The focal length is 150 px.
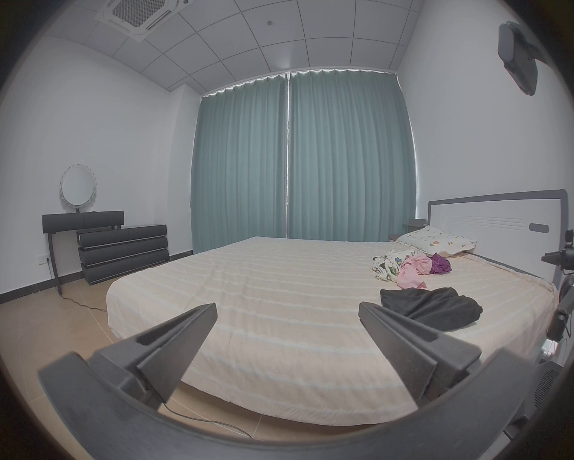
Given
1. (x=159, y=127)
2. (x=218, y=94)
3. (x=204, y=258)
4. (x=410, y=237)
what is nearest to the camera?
(x=204, y=258)

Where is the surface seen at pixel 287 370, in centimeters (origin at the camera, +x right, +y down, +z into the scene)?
(0.3, 26.4, 23.2)

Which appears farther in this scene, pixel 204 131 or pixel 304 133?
pixel 204 131

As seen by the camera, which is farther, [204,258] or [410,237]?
[410,237]

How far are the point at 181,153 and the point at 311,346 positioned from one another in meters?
2.82

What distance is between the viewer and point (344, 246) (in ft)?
4.36

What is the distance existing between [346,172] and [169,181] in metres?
2.46

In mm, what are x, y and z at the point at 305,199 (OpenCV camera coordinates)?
(242, -395, 1944)

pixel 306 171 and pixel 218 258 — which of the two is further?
pixel 306 171

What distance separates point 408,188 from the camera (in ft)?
5.37

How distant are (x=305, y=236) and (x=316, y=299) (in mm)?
1545

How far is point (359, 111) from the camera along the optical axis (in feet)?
5.40

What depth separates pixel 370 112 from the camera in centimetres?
161.3

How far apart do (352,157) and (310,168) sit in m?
0.56

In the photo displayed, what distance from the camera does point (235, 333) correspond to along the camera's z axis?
303mm

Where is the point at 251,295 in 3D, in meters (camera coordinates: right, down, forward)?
(-0.114, 0.215, 0.486)

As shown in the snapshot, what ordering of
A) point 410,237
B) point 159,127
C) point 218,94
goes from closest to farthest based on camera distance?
point 410,237 < point 159,127 < point 218,94

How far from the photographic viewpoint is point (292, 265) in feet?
2.64

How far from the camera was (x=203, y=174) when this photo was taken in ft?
7.29

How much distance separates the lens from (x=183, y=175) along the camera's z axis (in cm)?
212.3

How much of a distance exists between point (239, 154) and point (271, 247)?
1.57m

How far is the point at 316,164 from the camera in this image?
6.104 ft

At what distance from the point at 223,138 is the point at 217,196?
91.9 centimetres
